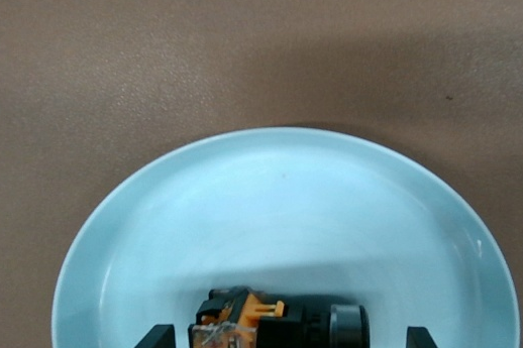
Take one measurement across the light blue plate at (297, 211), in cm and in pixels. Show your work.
Real size ≈ 17.2 cm
Edge pixels: (58, 282), (512, 282)
Size in pixels = 512 - 58 = 454 px
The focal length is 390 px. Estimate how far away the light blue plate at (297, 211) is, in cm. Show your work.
Distance from the camera = focal length * real size / size in pixels = 390 * 17.2 / 454 = 14.8 cm
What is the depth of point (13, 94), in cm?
14.9
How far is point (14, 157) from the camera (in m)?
0.15
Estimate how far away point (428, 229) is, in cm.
15.6
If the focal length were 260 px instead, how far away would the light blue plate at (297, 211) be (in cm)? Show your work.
Distance from the camera = focal length * real size / size in pixels = 260 * 17.2 / 454 = 9.9 cm
